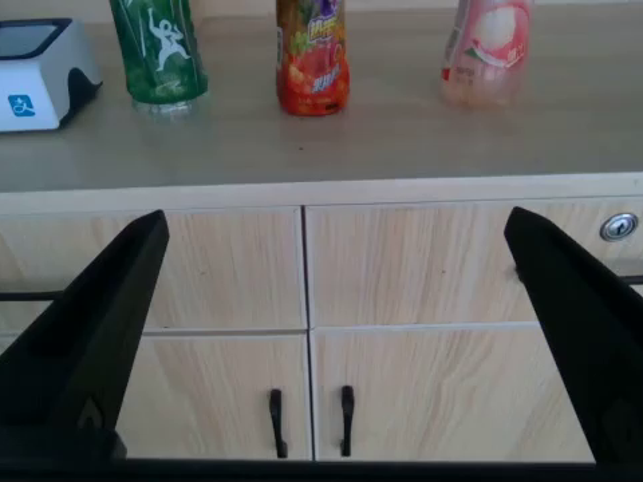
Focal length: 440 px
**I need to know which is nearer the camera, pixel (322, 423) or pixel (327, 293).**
pixel (327, 293)

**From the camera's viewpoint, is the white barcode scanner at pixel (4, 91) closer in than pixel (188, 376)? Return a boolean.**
true

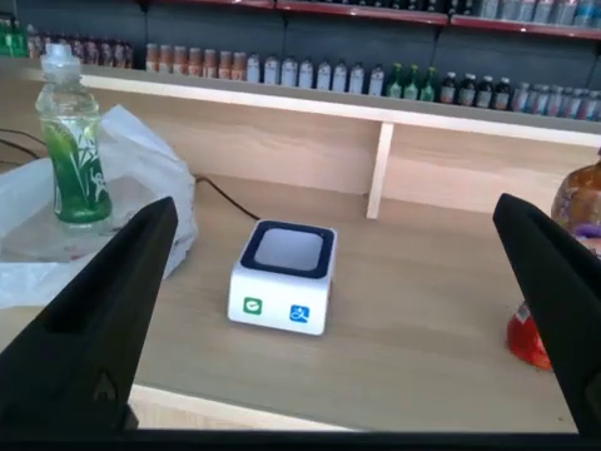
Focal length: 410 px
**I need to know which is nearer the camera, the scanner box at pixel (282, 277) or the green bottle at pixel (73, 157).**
the scanner box

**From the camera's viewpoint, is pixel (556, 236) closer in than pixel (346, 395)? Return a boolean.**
true

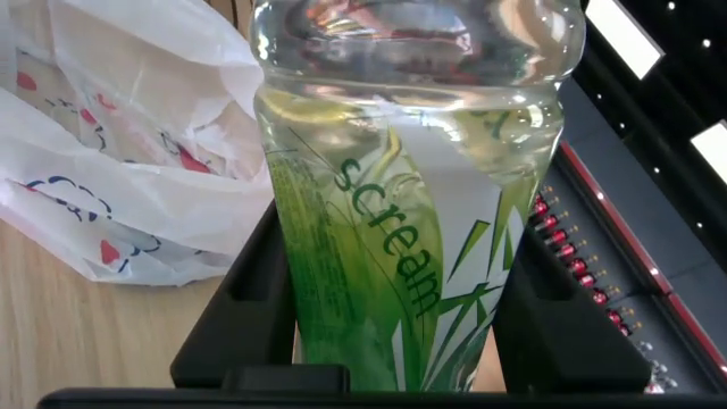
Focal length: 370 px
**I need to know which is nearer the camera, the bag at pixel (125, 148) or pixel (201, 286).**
pixel (201, 286)

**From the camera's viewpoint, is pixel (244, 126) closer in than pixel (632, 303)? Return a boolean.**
true

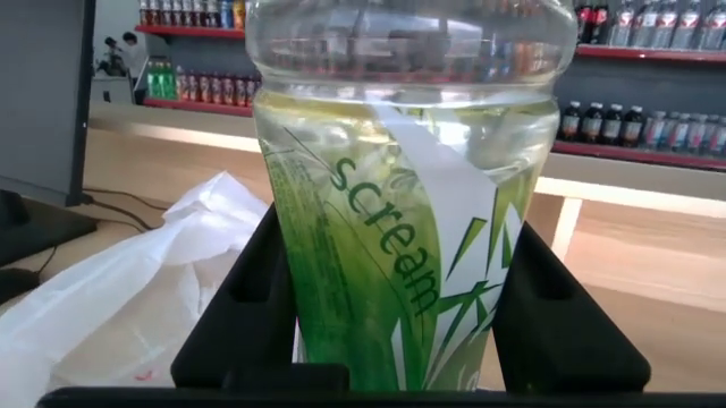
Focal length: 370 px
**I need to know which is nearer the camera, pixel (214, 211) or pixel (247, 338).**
pixel (247, 338)

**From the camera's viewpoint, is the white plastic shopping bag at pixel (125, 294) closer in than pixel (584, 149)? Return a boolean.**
true

